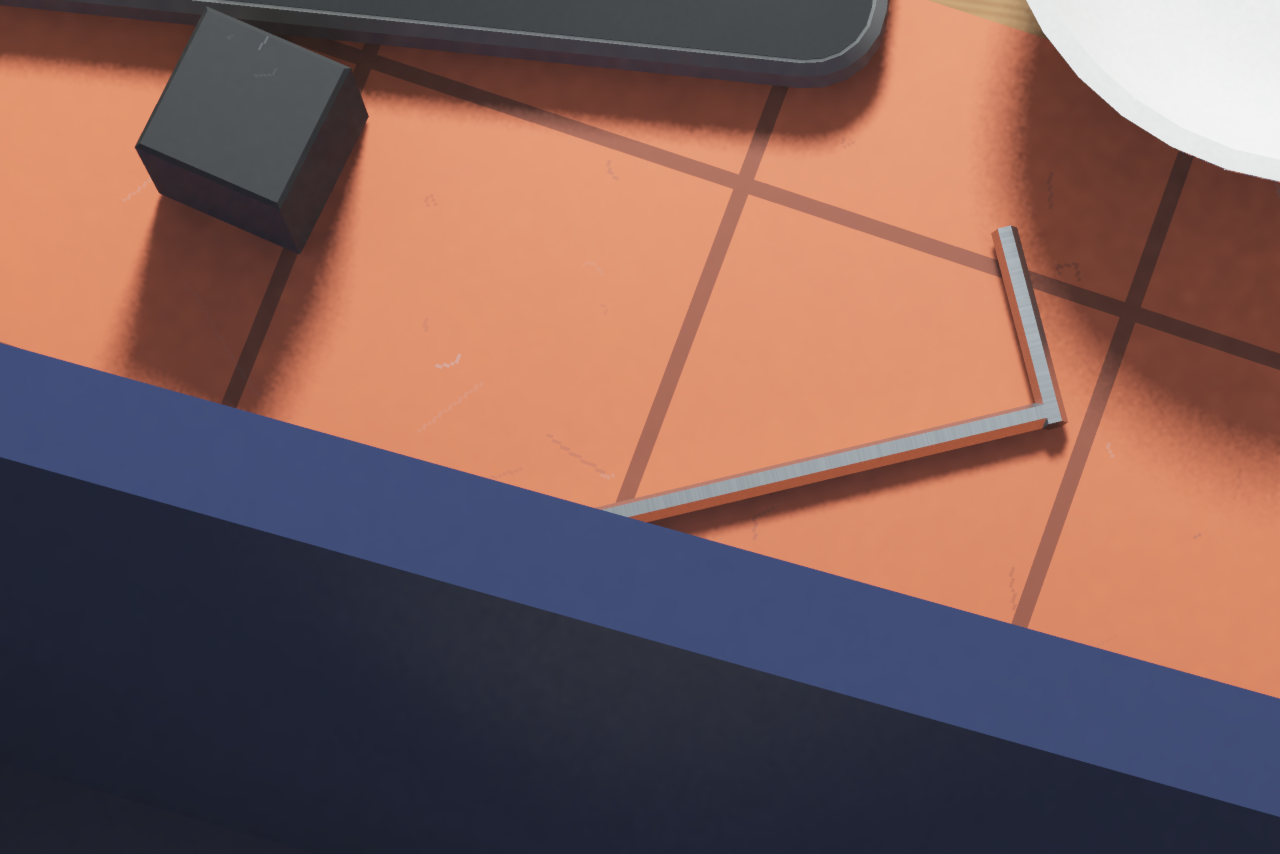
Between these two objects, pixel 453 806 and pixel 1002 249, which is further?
pixel 1002 249

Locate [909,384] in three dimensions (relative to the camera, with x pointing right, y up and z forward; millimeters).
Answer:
(37, 6, 650)

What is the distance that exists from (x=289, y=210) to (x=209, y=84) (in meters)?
0.020

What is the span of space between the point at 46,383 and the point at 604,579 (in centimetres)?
5.4

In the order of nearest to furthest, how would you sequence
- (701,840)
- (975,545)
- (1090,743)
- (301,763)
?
(1090,743) < (701,840) < (301,763) < (975,545)

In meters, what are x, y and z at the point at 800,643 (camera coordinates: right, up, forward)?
(0.014, -0.019, 0.417)

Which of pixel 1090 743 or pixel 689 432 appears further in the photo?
pixel 689 432

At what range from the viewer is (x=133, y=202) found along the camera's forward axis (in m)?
0.664

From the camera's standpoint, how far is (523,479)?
2.133 feet

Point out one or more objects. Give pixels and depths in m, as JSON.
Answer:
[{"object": "cube", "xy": [252, 130], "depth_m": 0.642}]

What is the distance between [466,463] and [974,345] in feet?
0.238

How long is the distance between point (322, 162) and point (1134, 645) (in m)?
0.130

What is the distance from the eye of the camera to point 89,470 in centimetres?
42.5

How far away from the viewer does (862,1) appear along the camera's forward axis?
2.153ft

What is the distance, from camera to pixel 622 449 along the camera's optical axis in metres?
0.650

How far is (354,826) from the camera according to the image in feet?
1.958

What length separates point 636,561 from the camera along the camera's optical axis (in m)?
0.420

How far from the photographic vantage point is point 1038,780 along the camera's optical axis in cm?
42.8
